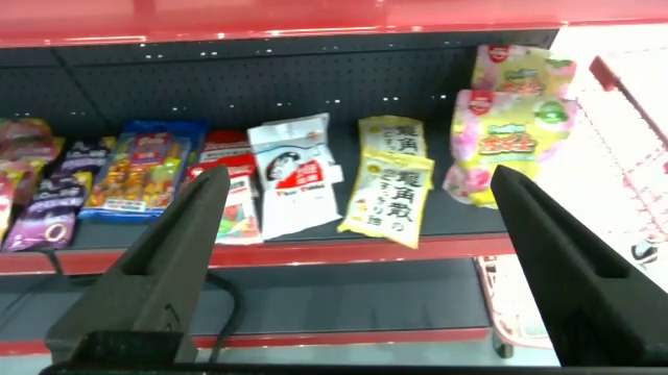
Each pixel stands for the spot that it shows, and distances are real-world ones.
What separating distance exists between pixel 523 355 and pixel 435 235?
0.574 meters

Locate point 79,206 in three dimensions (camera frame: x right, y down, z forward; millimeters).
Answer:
(-456, 32, 622)

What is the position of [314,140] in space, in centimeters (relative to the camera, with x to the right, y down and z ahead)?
(-3.3, -9.2, 64.8)

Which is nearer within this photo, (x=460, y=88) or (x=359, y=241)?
(x=359, y=241)

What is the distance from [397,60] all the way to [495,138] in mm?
231

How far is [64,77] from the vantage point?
64.2 cm

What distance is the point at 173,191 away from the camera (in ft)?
2.007

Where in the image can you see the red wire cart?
(631, 91)

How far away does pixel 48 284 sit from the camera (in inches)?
37.10

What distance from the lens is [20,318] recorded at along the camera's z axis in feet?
2.957

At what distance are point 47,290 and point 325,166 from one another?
0.882 m

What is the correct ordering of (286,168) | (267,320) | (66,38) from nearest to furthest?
(66,38)
(286,168)
(267,320)

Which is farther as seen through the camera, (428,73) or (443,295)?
(443,295)

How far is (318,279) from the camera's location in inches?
36.89

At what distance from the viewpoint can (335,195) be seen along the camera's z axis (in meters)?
0.619

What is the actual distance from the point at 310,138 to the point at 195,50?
253 mm

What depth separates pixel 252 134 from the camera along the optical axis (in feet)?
2.092

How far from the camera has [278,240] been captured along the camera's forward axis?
0.576 metres
